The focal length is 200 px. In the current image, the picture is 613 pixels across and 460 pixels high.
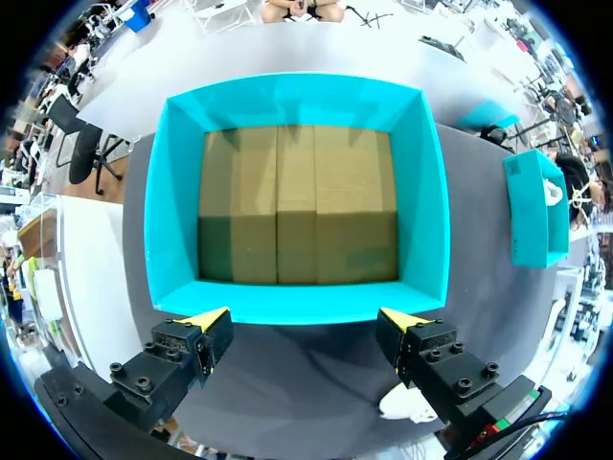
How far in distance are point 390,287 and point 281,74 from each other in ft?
1.14

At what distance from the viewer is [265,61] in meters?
0.55

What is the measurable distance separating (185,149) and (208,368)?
320mm

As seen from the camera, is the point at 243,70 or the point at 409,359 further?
the point at 243,70

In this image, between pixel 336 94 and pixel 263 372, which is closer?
pixel 336 94

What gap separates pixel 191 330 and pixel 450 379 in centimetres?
9.5

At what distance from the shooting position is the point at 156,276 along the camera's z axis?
0.678 ft

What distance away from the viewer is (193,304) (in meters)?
0.22

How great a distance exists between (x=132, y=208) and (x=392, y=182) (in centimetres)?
54.9

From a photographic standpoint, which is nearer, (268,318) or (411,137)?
(268,318)

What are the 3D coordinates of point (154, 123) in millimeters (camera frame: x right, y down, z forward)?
(-761, -564, 697)

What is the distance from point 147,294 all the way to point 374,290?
1.514 ft

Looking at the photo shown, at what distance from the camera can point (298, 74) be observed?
203 millimetres

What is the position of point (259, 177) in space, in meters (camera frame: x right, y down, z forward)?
(-0.078, -0.097, 0.331)

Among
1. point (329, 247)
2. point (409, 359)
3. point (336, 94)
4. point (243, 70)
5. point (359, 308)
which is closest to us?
point (409, 359)

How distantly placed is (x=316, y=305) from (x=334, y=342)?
160mm

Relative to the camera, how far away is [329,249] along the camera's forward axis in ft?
1.09

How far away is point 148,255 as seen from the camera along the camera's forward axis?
0.640 feet

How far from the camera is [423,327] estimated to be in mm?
68

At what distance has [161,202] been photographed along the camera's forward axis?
22.1cm

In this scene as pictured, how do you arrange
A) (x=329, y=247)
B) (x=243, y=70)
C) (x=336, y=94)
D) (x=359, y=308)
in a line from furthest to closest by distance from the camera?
(x=243, y=70), (x=329, y=247), (x=336, y=94), (x=359, y=308)

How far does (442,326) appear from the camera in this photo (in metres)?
0.06

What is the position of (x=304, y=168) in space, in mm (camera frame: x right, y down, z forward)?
(-2, -112, 331)
